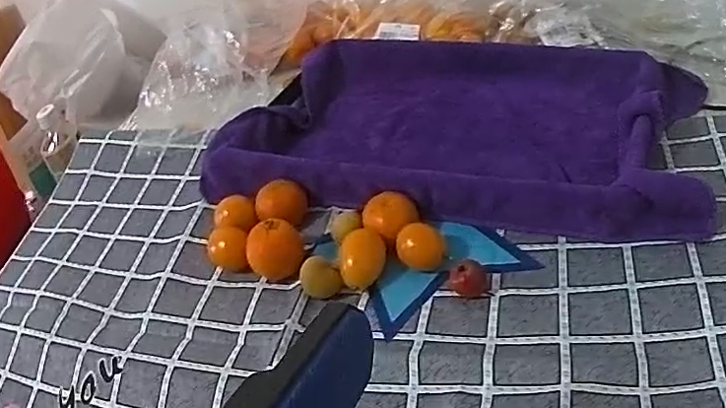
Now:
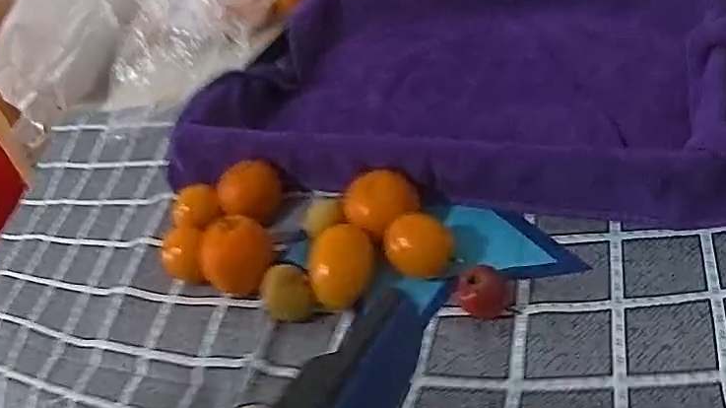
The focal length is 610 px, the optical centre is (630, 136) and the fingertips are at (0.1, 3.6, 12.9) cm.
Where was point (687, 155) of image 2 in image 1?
[614, 189]
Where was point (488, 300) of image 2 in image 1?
[473, 284]
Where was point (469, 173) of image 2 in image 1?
[456, 198]
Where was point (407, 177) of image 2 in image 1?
[410, 198]
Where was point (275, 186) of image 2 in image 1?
[302, 201]
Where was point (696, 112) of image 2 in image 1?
[623, 162]
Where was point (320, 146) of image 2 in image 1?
[340, 172]
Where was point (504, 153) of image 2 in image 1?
[482, 184]
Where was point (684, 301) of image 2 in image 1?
[610, 289]
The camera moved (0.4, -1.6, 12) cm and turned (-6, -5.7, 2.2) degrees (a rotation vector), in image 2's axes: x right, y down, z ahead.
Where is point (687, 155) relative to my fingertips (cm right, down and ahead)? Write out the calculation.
Same point in image 1: (614, 189)
Lens distortion: small
Without the rotation = (614, 189) rotated by (6, 5.7, -2.2) degrees = (676, 124)
Parallax in y = 124 - 155 = -31 px
Pixels from centre = 124 - 136 = -12 px
Depth = (focal length · move down - pixels from centre · move ahead) / parallax = (610 · (-1.6) - (-12) · 12) / (-31) = (-976 - (-144)) / (-31) = -832 / (-31) = 26.8 cm
Right of the camera = (x - centre x) · depth / focal length = (687 - 630) · 26.8 / 610 = 2.5 cm
Down from the camera = (y - centre y) · depth / focal length = (155 - 136) · 26.8 / 610 = 0.8 cm
From the fingertips = (right, down, depth) - fingertips = (2.5, 0.8, 26.8) - (0.1, 3.6, 12.9) = (2.4, -2.8, 13.9) cm
Between the fingers? no
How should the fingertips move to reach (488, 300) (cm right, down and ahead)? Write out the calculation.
Same point in image 1: (473, 284)
Lens distortion: small
Without the rotation = (473, 284) rotated by (6, 5.7, -2.2) degrees = (543, 220)
Parallax in y = 220 - 300 = -80 px
Pixels from centre = 220 - 136 = 84 px
Depth = (focal length · move down - pixels from centre · move ahead) / parallax = (610 · (-1.6) - 84 · 12) / (-80) = (-976 - 1008) / (-80) = -1984 / (-80) = 24.8 cm
Right of the camera ≈ -6.0 cm
Down from the camera ≈ 7.0 cm
From the fingertips = (right, down, depth) - fingertips = (-6.0, 7.0, 24.8) - (0.1, 3.6, 12.9) = (-6.1, 3.4, 11.9) cm
Between the fingers? no
